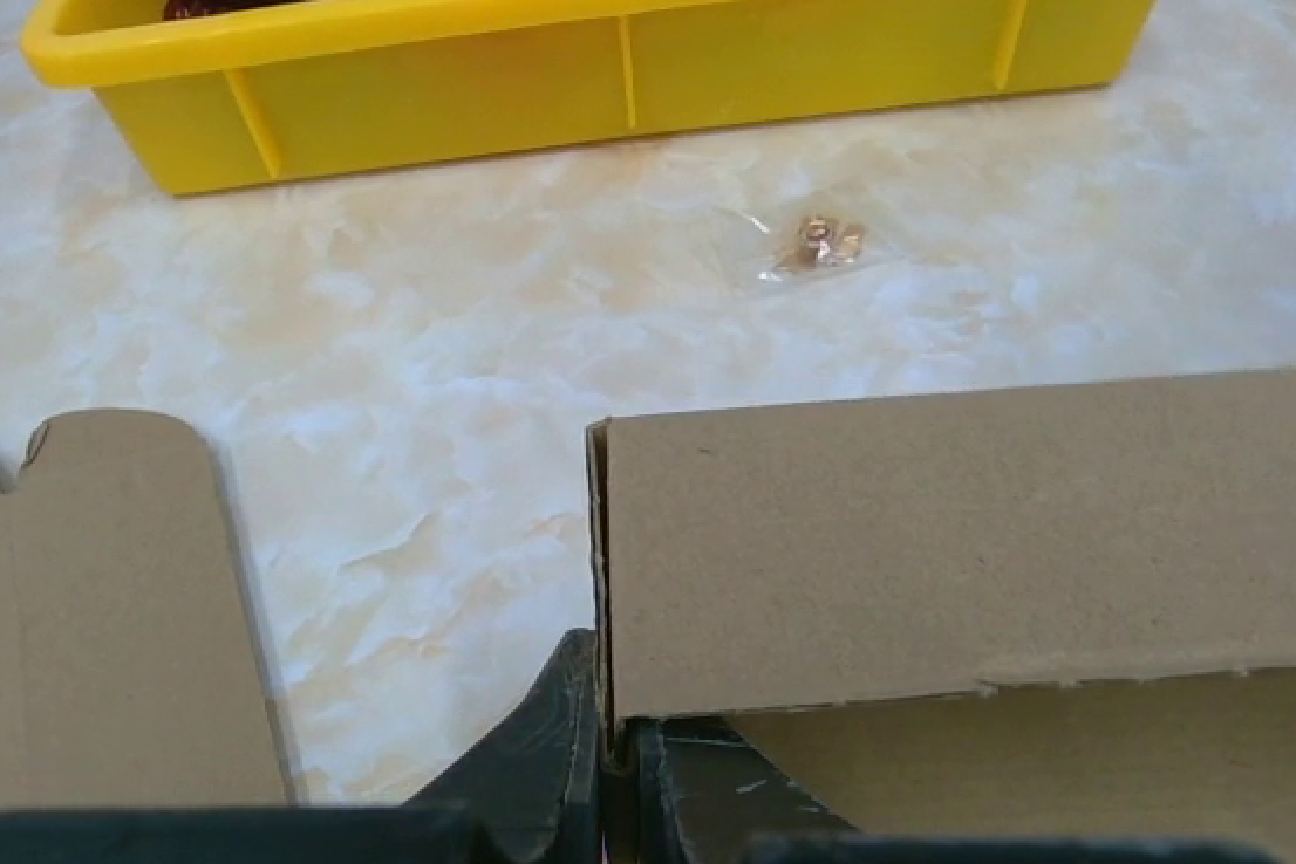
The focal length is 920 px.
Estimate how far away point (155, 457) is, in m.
0.249
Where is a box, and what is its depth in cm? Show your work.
Position in the image: (523, 59)
Edges: (48, 83), (1102, 83)
Size in pixels = 1102 - 48 = 1054 px
Real size ≈ 34.4 cm
Distance = focal length · real size / size in pixels = 920 · 34.4 / 1054 = 30.0 cm
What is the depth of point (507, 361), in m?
0.268
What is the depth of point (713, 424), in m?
0.124
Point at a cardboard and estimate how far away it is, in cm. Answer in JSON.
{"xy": [55, 656], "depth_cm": 21.5}
